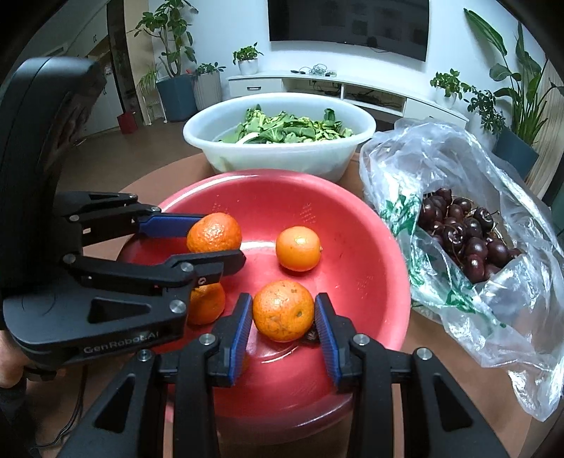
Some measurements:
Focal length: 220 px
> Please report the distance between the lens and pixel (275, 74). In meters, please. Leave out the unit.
1.385
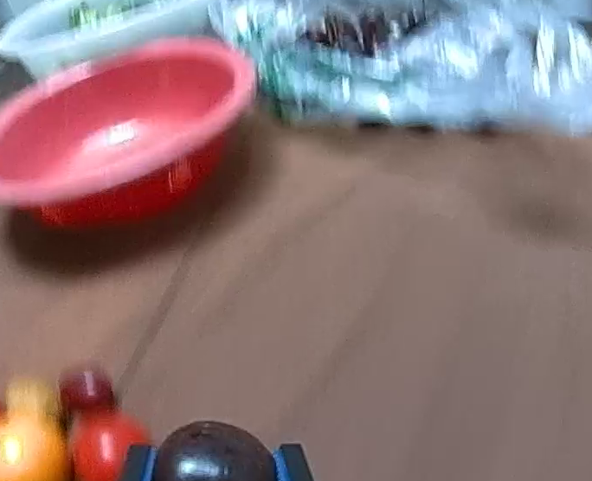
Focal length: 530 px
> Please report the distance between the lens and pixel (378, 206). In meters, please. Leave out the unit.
0.297
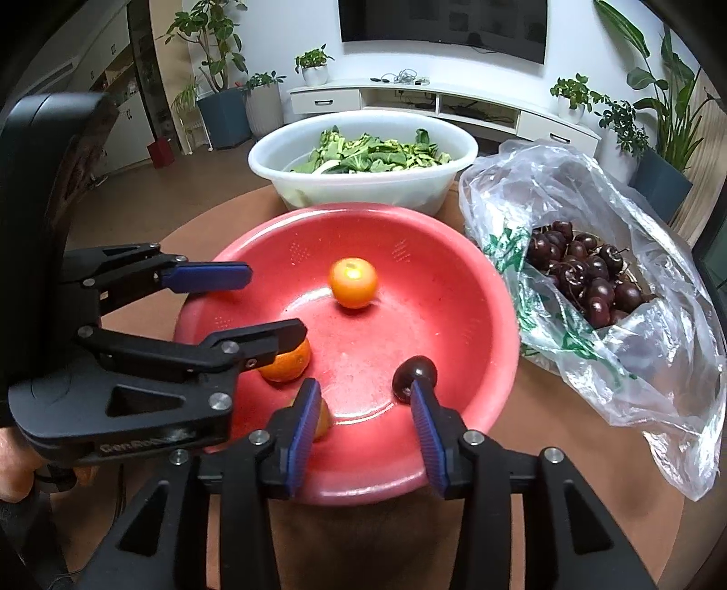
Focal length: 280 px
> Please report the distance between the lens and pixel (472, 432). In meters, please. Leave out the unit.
0.079
